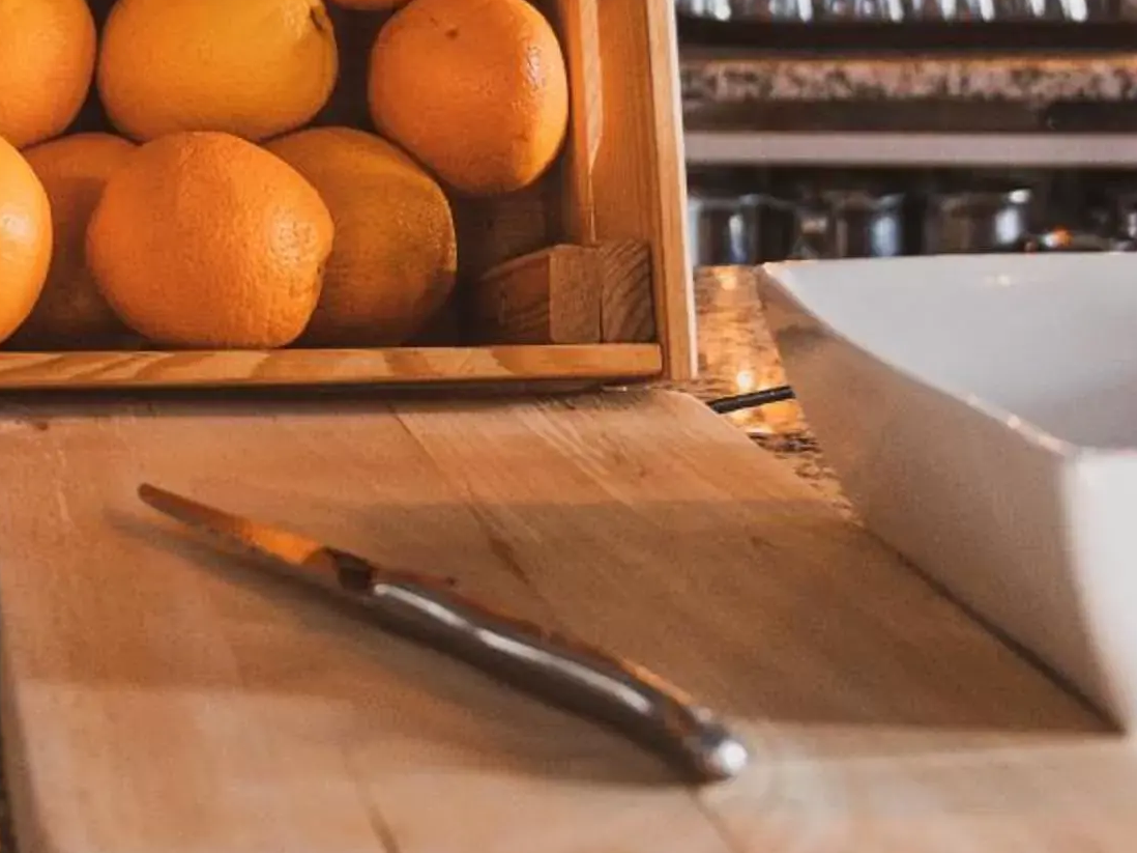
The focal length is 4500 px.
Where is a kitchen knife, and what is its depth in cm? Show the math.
Position in the image: (483, 641)
Edges: (141, 491), (744, 759)
Size in pixels = sqrt((744 - 141)^2 + (759 - 491)^2) = 660 px
Physical size ≈ 17.8 cm
Distance = focal length * physical size / size in pixels = 4500 * 17.8 / 660 = 121.4 cm
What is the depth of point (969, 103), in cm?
297.5
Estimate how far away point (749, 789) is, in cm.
115.7
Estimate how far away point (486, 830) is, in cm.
113.3
